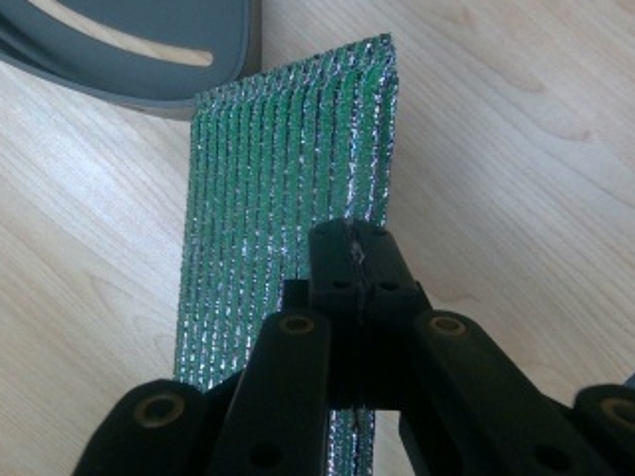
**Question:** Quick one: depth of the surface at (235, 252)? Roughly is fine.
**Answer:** The photo places the surface at (235, 252) at a depth of 0.16 meters.

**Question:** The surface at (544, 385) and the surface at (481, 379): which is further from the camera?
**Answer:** Checking the surface at (544, 385) against the surface at (481, 379), the farther from the camera turns out to be the surface at (544, 385).

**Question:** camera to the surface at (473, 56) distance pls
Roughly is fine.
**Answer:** From the lens, the surface at (473, 56) is about 0.21 meters away.

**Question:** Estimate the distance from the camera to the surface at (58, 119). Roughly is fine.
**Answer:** The estimated depth of the surface at (58, 119) from the camera is 0.21 meters.

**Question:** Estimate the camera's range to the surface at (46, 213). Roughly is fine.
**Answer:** In this image, the depth of the surface at (46, 213) is roughly 0.22 meters.

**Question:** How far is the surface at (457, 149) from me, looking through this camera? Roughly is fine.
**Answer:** The distance between the lens and the surface at (457, 149) is 0.22 meters.

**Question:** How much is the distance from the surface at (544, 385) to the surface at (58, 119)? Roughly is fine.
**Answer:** The Euclidean distance from the surface at (544, 385) to the surface at (58, 119) measures 0.29 meters.

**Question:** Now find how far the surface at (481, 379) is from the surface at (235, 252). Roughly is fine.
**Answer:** The distance from the surface at (235, 252) to the surface at (481, 379) is 0.12 meters.

